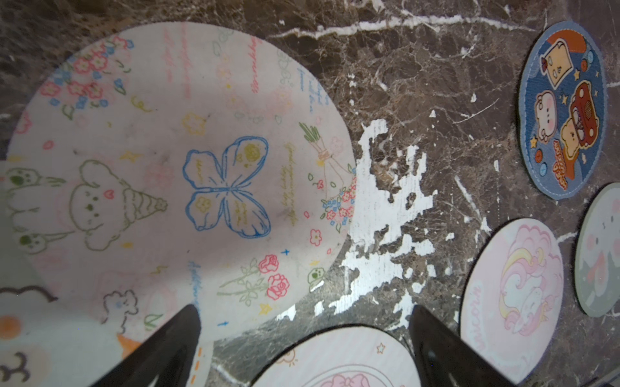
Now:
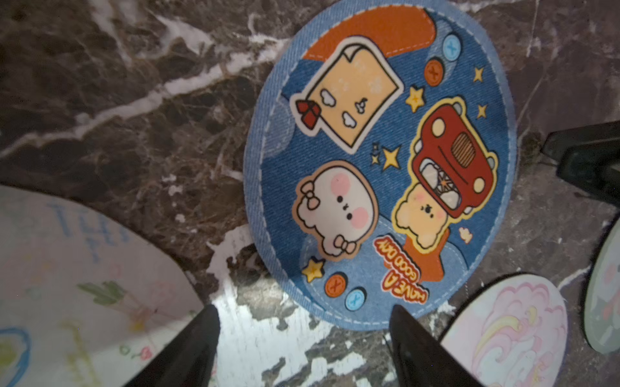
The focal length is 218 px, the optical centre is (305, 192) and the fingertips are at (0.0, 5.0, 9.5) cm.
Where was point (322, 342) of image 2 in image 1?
[412, 223]
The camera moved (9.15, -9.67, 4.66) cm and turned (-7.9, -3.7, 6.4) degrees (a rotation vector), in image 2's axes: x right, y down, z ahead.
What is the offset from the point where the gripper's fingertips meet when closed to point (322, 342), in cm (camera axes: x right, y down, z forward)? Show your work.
In image 1: (412, 223)
Lens distortion: small
Without the rotation = (412, 223) rotated by (7.9, 3.7, -6.4) degrees = (431, 180)
Parallax in y = 180 - 342 = -162 px
Pixels from centre = 180 - 192 = -12 px
Depth = (focal length * move down - pixels from centre * move ahead) / parallax = (218 * (-9.67) - (-12) * 4.66) / (-162) = (-2108.06 - (-55.92)) / (-162) = -2052.14 / (-162) = 12.7 cm
Right of the camera ≈ 1.0 cm
Down from the camera ≈ 8.3 cm
From the fingertips = (right, down, depth) - fingertips = (1.0, 8.3, 12.7) - (0.0, 5.0, 9.5) = (1.0, 3.3, 3.2) cm
Between the fingers? no
